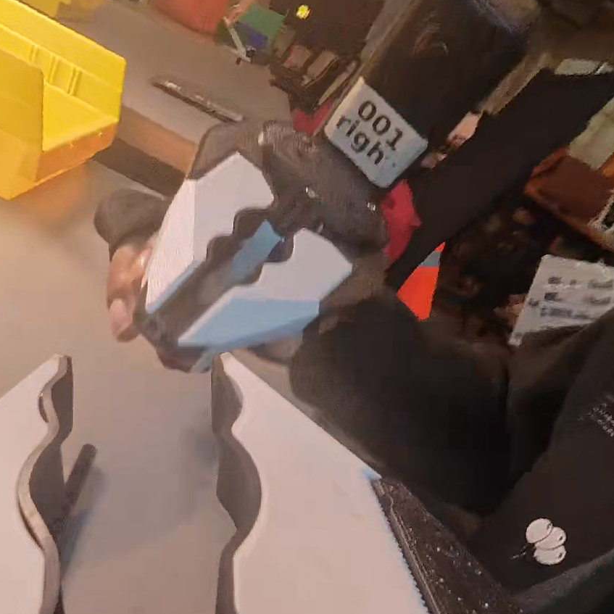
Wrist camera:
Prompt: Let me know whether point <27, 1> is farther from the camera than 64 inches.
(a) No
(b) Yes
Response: (a)

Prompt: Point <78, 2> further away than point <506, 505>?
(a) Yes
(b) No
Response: (a)

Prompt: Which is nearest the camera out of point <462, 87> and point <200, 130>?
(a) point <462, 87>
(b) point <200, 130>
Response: (a)

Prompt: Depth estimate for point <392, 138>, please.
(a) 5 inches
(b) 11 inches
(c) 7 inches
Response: (b)

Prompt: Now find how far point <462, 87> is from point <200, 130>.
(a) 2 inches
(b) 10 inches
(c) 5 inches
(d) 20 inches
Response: (d)

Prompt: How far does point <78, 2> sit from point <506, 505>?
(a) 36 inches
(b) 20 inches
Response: (a)

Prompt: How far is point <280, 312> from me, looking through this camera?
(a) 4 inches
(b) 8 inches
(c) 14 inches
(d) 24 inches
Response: (b)

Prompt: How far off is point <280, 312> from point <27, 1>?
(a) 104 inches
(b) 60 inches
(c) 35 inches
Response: (c)

